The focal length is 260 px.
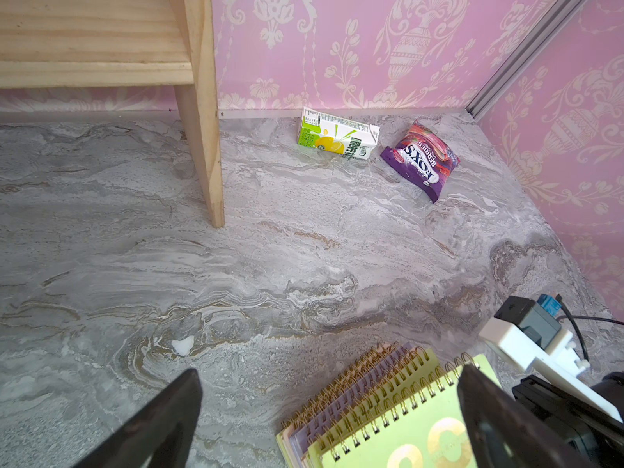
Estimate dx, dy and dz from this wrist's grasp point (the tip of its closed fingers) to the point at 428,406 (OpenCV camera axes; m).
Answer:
(0.084, 0.078, 0.105)

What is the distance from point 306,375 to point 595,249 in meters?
0.691

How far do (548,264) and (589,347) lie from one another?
0.146 m

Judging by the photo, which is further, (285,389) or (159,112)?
(159,112)

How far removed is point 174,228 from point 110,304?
100 millimetres

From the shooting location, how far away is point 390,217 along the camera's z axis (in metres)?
0.443

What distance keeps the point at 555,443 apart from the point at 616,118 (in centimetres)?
73.9

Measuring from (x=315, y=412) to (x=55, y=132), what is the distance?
45.5 cm

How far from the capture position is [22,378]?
0.839ft

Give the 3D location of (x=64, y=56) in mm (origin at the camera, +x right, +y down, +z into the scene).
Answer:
(-135, -91, 152)

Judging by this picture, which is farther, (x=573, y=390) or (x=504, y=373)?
(x=504, y=373)

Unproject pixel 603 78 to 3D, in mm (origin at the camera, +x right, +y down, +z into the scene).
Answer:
(589, -294, 481)

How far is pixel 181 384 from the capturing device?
8.8 centimetres

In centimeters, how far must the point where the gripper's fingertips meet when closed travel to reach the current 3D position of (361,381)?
19.9

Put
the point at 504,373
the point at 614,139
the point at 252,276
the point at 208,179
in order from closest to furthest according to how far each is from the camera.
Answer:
the point at 208,179, the point at 252,276, the point at 504,373, the point at 614,139

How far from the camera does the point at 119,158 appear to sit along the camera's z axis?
371 millimetres

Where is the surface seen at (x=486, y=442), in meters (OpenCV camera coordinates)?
(0.054, 0.061, 0.079)

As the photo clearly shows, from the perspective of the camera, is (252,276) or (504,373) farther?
(504,373)

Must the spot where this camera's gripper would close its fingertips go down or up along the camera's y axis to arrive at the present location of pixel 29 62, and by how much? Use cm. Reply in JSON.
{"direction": "up", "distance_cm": 13.2}

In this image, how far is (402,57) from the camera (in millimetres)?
502

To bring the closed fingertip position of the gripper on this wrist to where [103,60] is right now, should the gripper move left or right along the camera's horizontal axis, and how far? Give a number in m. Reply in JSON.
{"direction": "left", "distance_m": 0.125}

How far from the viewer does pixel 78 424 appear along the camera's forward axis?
250 mm

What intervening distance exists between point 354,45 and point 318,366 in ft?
1.574

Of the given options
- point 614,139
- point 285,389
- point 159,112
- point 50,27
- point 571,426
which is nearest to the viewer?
point 50,27

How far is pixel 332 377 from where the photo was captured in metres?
0.313

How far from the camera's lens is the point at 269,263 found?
1.168 ft

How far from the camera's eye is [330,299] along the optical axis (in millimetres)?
354
